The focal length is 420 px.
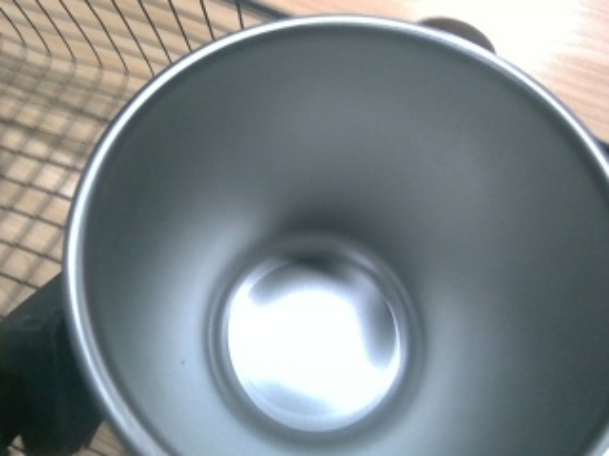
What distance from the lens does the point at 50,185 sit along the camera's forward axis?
0.570 ft

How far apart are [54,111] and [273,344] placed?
15.3cm

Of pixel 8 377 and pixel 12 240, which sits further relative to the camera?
pixel 12 240

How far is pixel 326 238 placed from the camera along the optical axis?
5.07 inches

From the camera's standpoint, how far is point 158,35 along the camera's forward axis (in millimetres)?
206

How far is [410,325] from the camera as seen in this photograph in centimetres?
12.4

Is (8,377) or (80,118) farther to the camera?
(80,118)

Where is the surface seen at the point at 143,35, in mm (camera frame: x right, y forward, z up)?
(-83, 211, 100)

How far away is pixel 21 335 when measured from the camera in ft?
0.20

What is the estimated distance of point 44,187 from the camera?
0.17 m

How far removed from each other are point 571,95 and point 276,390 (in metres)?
0.21

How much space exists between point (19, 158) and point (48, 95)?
35mm

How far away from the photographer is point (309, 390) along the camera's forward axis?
0.384ft

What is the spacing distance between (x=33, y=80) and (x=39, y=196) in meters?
0.06

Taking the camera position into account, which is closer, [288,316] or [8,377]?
[8,377]

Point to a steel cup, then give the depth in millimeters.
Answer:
(353,257), 131 millimeters

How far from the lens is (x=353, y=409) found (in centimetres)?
11.5

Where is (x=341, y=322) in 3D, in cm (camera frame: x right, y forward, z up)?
(1.1, 12.8, -2.9)
